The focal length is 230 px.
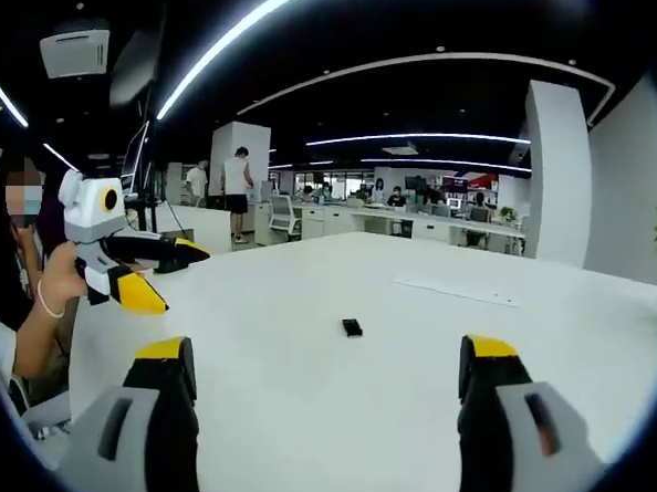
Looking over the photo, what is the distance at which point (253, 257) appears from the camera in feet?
2.11

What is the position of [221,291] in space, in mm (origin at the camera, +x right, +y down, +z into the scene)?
(-200, 86, 400)

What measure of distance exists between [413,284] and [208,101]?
475.8 centimetres

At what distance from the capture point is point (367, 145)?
16.410 ft

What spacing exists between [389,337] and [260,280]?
0.29 meters

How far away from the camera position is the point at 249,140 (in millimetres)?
4496

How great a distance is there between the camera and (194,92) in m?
2.95

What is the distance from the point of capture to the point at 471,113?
304.0 centimetres

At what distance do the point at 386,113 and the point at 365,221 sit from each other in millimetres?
2445

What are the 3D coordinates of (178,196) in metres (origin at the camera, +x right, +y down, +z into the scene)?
(-3.658, -1.195, 4.749)

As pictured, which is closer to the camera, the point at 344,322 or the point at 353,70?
the point at 344,322

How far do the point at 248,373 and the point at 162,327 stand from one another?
6.14 inches

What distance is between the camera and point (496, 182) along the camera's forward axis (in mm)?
4236

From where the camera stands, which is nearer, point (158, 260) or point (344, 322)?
point (158, 260)

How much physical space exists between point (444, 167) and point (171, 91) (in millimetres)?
5827

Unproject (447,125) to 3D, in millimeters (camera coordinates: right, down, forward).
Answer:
(2390, -2408, 3781)

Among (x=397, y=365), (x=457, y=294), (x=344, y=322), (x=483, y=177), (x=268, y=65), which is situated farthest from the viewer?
(x=483, y=177)

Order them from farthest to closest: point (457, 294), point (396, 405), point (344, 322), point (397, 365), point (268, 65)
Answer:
1. point (268, 65)
2. point (457, 294)
3. point (344, 322)
4. point (397, 365)
5. point (396, 405)

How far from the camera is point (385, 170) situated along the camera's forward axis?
199.86 inches

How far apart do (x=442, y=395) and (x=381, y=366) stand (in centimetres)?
7.9

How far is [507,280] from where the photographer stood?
0.49 metres

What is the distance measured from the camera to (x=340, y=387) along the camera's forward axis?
202mm

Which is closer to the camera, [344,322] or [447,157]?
[344,322]
